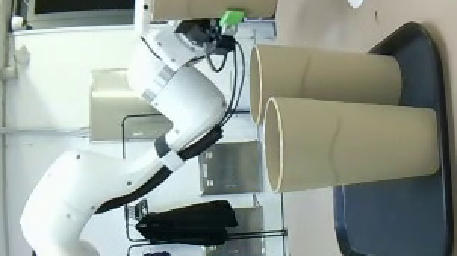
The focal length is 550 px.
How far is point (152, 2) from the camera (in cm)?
63.4
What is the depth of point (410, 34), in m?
0.53
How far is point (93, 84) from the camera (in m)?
4.11
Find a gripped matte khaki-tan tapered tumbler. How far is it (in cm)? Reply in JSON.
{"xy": [320, 143], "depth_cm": 45.6}
